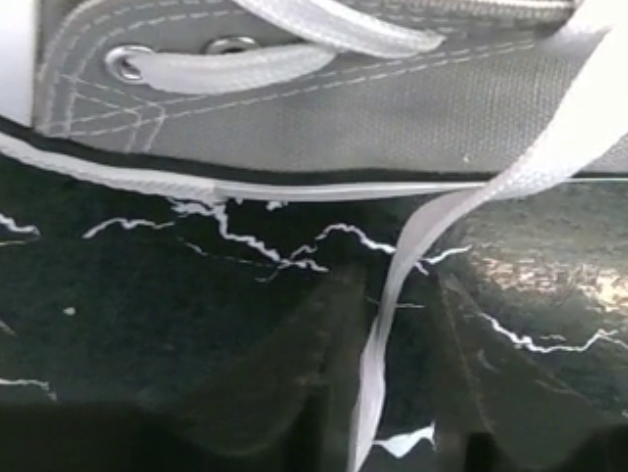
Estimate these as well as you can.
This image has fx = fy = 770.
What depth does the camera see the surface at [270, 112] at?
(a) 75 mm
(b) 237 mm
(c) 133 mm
c
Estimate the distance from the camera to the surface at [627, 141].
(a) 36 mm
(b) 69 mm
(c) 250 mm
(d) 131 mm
d
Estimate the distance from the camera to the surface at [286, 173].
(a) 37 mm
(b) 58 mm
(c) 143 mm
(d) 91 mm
c
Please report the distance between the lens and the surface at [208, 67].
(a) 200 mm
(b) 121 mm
b
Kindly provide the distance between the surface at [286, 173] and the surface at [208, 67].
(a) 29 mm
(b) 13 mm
a
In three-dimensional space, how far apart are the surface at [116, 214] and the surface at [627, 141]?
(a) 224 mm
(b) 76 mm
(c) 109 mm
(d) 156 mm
c
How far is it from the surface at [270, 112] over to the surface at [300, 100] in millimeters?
6 mm
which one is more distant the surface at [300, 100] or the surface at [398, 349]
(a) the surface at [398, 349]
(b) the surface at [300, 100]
b
